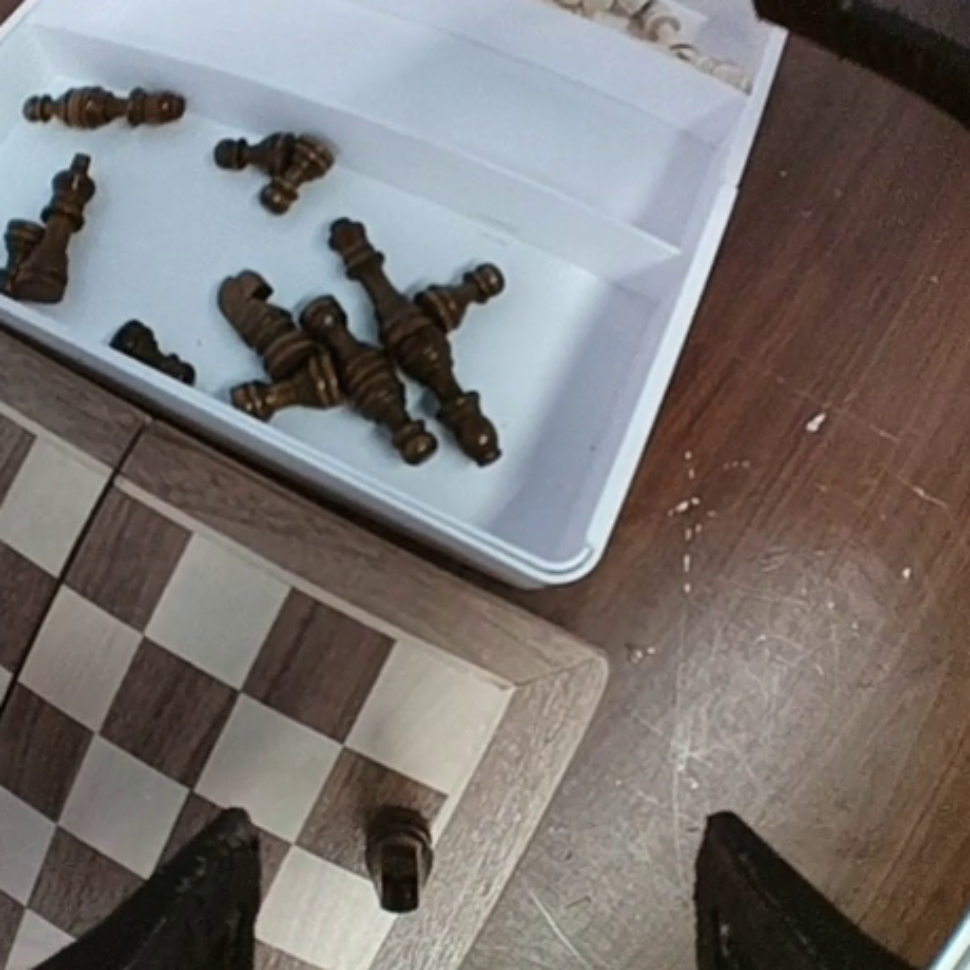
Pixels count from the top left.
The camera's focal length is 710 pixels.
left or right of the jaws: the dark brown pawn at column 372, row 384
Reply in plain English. Aligning the TCP with the dark brown pawn at column 372, row 384 requires a shift to the left.
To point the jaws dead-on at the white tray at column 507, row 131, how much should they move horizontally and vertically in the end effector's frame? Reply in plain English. Aligning the claw with the white tray at column 507, row 131 in the gripper's own frame takes 10 millimetres right and 106 millimetres up.
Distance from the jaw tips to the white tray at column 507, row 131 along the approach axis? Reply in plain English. The forward distance from the fingertips along the tool axis to the white tray at column 507, row 131 is 205 millimetres.
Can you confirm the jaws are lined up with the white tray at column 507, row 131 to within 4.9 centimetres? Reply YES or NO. NO
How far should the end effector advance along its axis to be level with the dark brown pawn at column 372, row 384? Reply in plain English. The gripper's remaining advance to be level with the dark brown pawn at column 372, row 384 is 128 millimetres.
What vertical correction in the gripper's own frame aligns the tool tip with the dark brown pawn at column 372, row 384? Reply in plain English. For the arm to point straight at the dark brown pawn at column 372, row 384, its up/down shift in the gripper's own frame is 31 millimetres up.
